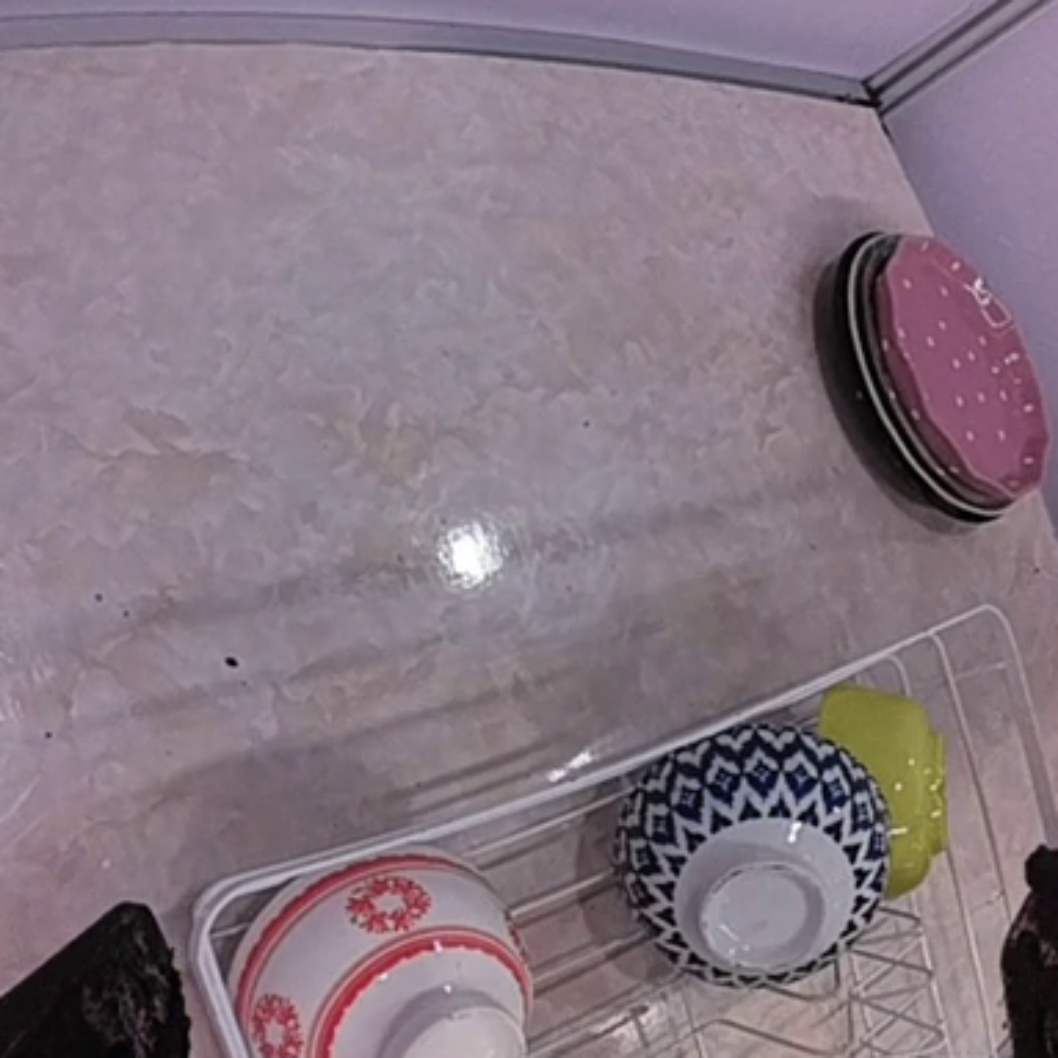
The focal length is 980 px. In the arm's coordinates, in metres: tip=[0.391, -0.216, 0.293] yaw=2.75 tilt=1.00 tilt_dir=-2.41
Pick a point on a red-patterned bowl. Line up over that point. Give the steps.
Red-patterned bowl: pixel (379, 987)
Going straight down, the gripper lands at: (151, 884)
Gap right in the picture ≈ 0.056 m
Gap up in the picture ≈ -0.026 m
Picture right, in the arm's axes = (cos(yaw), sin(yaw)) = (cos(2.75), sin(2.75)) = (-0.924, 0.382)
Picture up, in the arm's axes = (-sin(yaw), cos(yaw)) = (-0.382, -0.924)
Move = gap right × picture right + gap up × picture up = 0.056 × (-0.924, 0.382) + (-0.026) × (-0.382, -0.924) = (-0.042, 0.045) m
Goal = tip + move = (0.391, -0.216) + (-0.042, 0.045) = (0.349, -0.171) m
Distance to move = √((-0.042)² + 0.045²) = 0.062 m
Lined up before the move (within 0.02 m)? 0.062 ≥ 0.02, so no
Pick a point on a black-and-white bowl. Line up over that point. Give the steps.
Black-and-white bowl: pixel (752, 841)
Going straight down, the gripper lands at: (151, 884)
Gap right in the picture ≈ 0.192 m
Gap up in the picture ≈ 0.020 m
Picture right, in the arm's axes = (cos(yaw), sin(yaw)) = (cos(2.75), sin(2.75)) = (-0.924, 0.382)
Picture up, in the arm's axes = (-sin(yaw), cos(yaw)) = (-0.382, -0.924)
Move = gap right × picture right + gap up × picture up = 0.192 × (-0.924, 0.382) + 0.020 × (-0.382, -0.924) = (-0.185, 0.055) m
Goal = tip + move = (0.391, -0.216) + (-0.185, 0.055) = (0.206, -0.161) m
Distance to move = √((-0.185)² + 0.055²) = 0.193 m
Lined up before the move (within 0.02 m)? 0.193 ≥ 0.02, so no
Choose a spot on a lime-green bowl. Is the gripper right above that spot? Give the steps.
Lime-green bowl: pixel (899, 761)
Going straight down, the gripper lands at: (151, 884)
Gap right in the picture ≈ 0.280 m
Gap up in the picture ≈ 0.051 m
Picture right, in the arm's axes = (cos(yaw), sin(yaw)) = (cos(2.75), sin(2.75)) = (-0.924, 0.382)
Picture up, in the arm's axes = (-sin(yaw), cos(yaw)) = (-0.382, -0.924)
Move = gap right × picture right + gap up × picture up = 0.280 × (-0.924, 0.382) + 0.051 × (-0.382, -0.924) = (-0.278, 0.060) m
Goal = tip + move = (0.391, -0.216) + (-0.278, 0.060) = (0.113, -0.156) m
Distance to move = √((-0.278)² + 0.060²) = 0.284 m
Lined up (within 0.02 m)? 0.284 ≥ 0.02, so no
